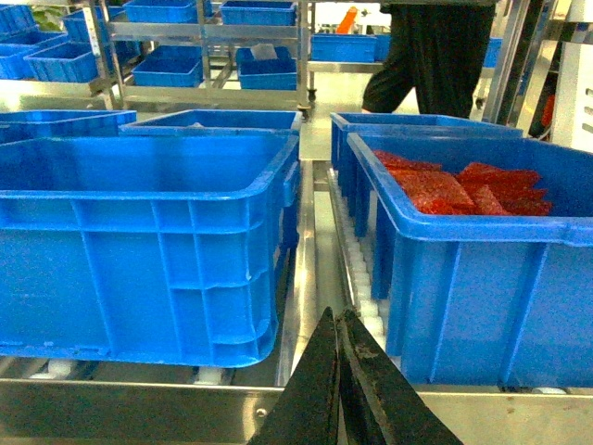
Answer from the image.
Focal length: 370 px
Q: Is pixel (423, 427) at less than 100 millimeters from the camera? Return a boolean.
A: true
Q: Distance of pixel (423, 427) relative to pixel (487, 337)? Reply in plain English.
A: Just about 293 millimeters.
Q: From the camera, how far is pixel (56, 171)? Reply in plain English.
A: Its depth is about 618 millimeters.
